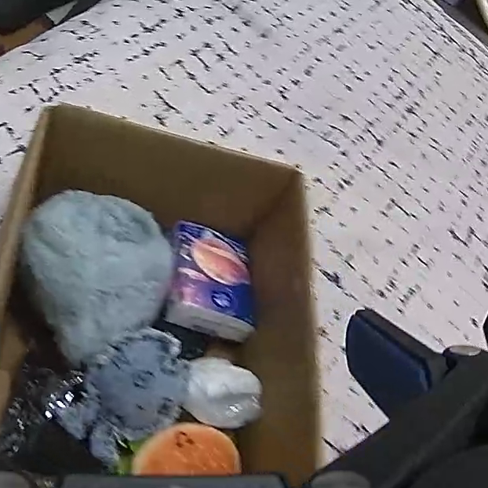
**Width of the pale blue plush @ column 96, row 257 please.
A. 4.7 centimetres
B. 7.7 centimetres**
B

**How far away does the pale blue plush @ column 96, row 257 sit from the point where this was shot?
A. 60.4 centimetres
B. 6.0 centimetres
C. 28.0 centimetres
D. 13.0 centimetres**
C

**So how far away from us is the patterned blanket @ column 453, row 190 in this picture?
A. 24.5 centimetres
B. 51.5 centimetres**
B

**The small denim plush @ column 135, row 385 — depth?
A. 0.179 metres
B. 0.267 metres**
B

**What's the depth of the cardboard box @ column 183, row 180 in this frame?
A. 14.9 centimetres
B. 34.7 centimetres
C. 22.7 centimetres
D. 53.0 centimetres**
B

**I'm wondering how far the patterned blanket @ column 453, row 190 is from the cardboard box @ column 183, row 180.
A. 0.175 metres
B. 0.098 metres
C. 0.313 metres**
C

